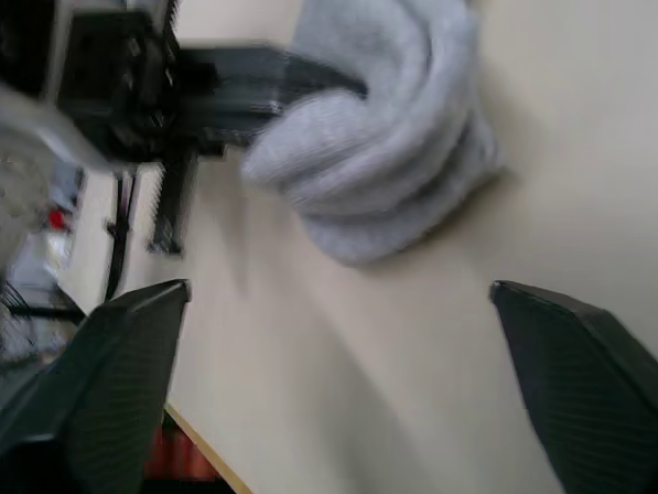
Q1. What's the 3D distance pixel [83, 81] to pixel [444, 47]? Measure in inches. Roughly is fine. Spell it out.
A1. four inches

Q2. Check which of pixel [83, 81] and pixel [500, 215] is farther from the camera.
A2. pixel [83, 81]

Q3. Say the depth of pixel [444, 47]. Measure in inches. Roughly is fine. Spell it out.
A3. three inches

Q4. Need the farther of pixel [246, 117] and pixel [514, 340] from the camera.
A4. pixel [246, 117]

